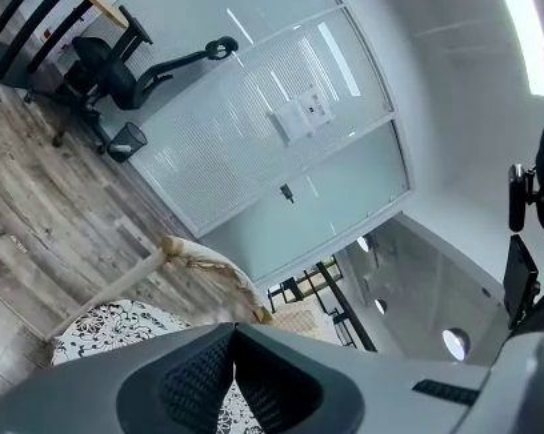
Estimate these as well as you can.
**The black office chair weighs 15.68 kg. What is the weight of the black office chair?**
The black office chair weighs 15.68 kg.

**Estimate depth: the backrest seen at (200, 265).**
0.35 m.

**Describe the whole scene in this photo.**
The view is tilted, showing an office-like room with a wood-look floor, frosted glass panels and a black office chair beside a small dark bin. A wooden-framed chair with a black-and-white patterned seat is in front, and a dark two-fingered gripper pokes in at the bottom. Beyond the glass, round lights hang near a black railing.

**Less than 0.7 m from the camera: is that where the surface at (312, 85) is?**
No.

**distance from camera to the surface at (228, 172)?**
1.74 m.

**Depth to the surface at (110, 224), please.**
0.92 m.

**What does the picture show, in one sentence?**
It shows a tilted view from a robot gripper of a room with frosted glass panels, chairs and a wood-look floor.

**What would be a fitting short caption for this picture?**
Tilted gripper view of a glass-walled office

